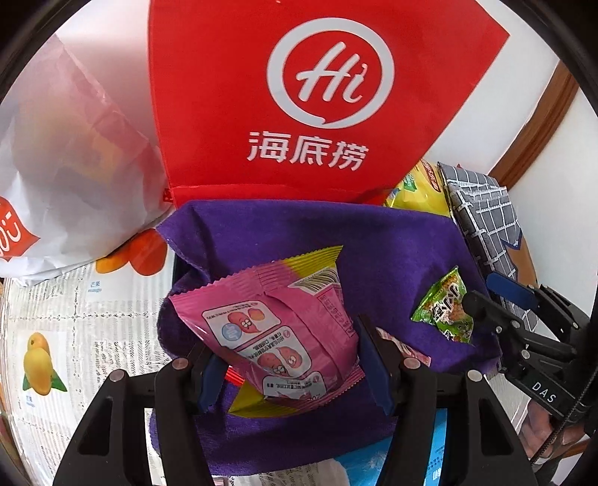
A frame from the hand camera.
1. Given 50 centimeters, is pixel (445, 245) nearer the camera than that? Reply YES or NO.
YES.
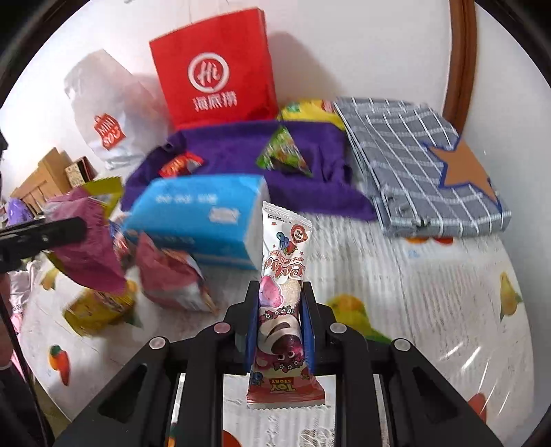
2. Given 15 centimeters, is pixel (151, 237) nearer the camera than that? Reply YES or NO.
NO.
